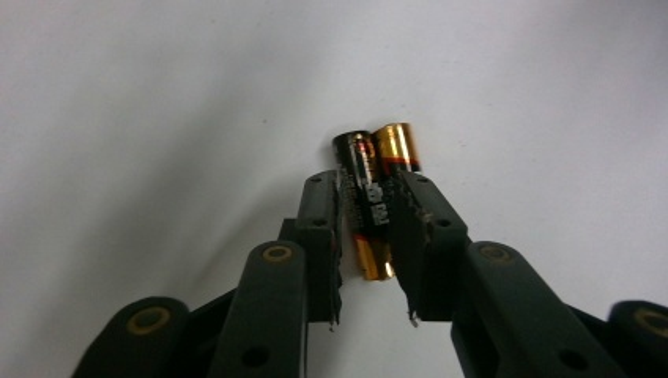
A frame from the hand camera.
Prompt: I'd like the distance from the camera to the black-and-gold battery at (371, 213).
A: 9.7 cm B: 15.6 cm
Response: A: 9.7 cm

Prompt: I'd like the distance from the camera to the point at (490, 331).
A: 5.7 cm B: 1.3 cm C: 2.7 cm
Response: A: 5.7 cm

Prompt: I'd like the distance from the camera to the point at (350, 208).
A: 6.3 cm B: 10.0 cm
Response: B: 10.0 cm

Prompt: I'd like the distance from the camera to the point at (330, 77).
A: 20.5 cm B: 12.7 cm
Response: B: 12.7 cm

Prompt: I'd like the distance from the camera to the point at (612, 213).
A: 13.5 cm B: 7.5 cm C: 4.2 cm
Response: A: 13.5 cm

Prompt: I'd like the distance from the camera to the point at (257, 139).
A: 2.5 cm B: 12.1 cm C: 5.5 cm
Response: B: 12.1 cm

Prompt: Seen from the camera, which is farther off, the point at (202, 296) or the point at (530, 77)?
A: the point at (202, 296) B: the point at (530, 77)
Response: B: the point at (530, 77)

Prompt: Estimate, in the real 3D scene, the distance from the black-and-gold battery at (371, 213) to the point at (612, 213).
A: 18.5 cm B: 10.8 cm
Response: B: 10.8 cm

